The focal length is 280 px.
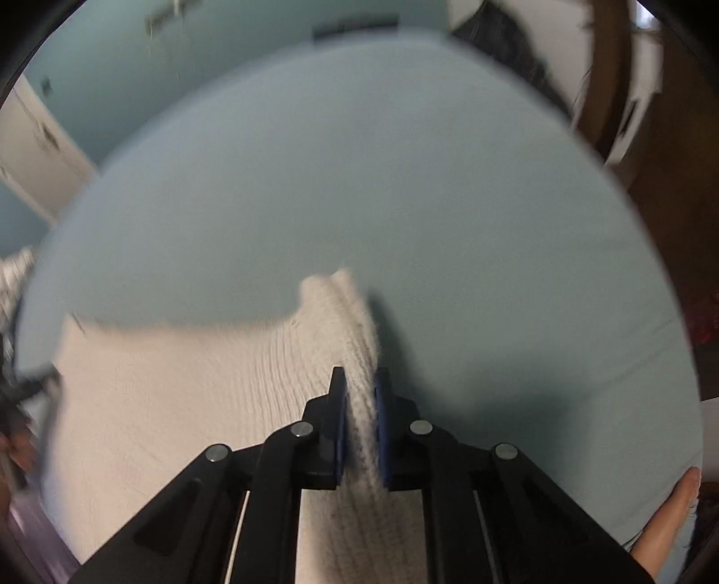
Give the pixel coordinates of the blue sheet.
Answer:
[404, 179]

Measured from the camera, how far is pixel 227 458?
0.204 ft

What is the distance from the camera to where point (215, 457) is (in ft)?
0.201

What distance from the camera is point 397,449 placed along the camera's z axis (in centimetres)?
7.2

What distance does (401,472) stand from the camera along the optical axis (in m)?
0.065

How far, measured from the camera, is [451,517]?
0.045 meters

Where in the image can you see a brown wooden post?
[611,67]

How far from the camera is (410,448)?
0.072 m

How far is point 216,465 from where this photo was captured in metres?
0.059
